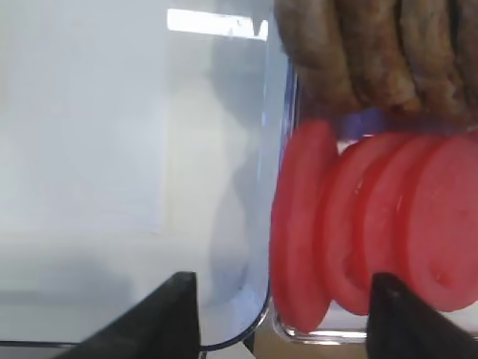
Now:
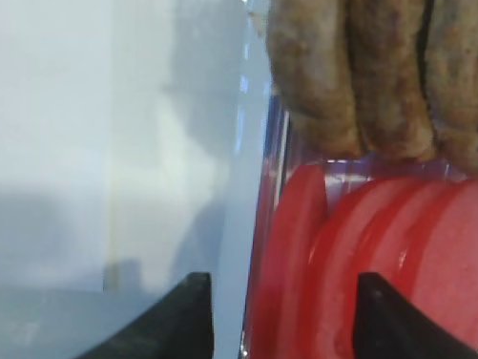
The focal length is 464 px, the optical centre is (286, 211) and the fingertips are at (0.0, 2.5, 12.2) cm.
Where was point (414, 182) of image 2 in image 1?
[409, 137]
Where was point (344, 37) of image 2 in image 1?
[335, 9]
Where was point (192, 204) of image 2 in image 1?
[230, 163]
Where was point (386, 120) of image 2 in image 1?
[371, 72]
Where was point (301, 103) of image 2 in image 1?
[301, 58]
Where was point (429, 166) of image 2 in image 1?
[423, 122]
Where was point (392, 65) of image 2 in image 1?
[371, 26]
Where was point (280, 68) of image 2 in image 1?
[284, 31]
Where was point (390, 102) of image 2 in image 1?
[372, 56]
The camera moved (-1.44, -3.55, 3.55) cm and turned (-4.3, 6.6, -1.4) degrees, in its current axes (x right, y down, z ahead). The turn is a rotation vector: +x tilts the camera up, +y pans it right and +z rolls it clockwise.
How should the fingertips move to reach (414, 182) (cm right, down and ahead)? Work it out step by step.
Match in image 1: (409, 137)
Lens distortion: small
Without the rotation = (409, 137) rotated by (4.3, -6.6, 1.4) degrees = (357, 105)
Disparity in y = 105 - 182 = -77 px
Pixels from centre = 105 - 211 = -106 px
Depth = (focal length · move down - pixels from centre · move ahead) / disparity = (464 · (-3.55) - (-106) · 3.55) / (-77) = (-1647.2 - (-376.3)) / (-77) = -1270.9 / (-77) = 16.5 cm
Right of the camera = (x - centre x) · depth / focal length = (414 - 286) · 16.5 / 464 = 4.6 cm
Down from the camera = (y - centre y) · depth / focal length = (182 - 211) · 16.5 / 464 = -1.0 cm
From the fingertips = (right, down, depth) - fingertips = (4.6, -1.0, 16.5) - (0.0, 2.5, 12.2) = (4.6, -3.5, 4.3) cm
Between the fingers? no
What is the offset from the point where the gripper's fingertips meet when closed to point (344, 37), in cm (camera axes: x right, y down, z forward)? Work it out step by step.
Match in image 1: (335, 9)
Lens distortion: small
Without the rotation = (335, 9) rotated by (4.3, -6.6, 1.4) degrees = (288, -32)
Disparity in y = -32 - 37 = -69 px
Pixels from centre = -32 - 211 = -243 px
Depth = (focal length · move down - pixels from centre · move ahead) / disparity = (464 · (-3.55) - (-243) · 3.55) / (-69) = (-1647.2 - (-862.65)) / (-69) = -784.55 / (-69) = 11.4 cm
Right of the camera = (x - centre x) · depth / focal length = (344 - 286) · 11.4 / 464 = 1.4 cm
Down from the camera = (y - centre y) · depth / focal length = (37 - 211) · 11.4 / 464 = -4.3 cm
From the fingertips = (right, down, depth) - fingertips = (1.4, -4.3, 11.4) - (0.0, 2.5, 12.2) = (1.4, -6.8, -0.8) cm
Between the fingers? no
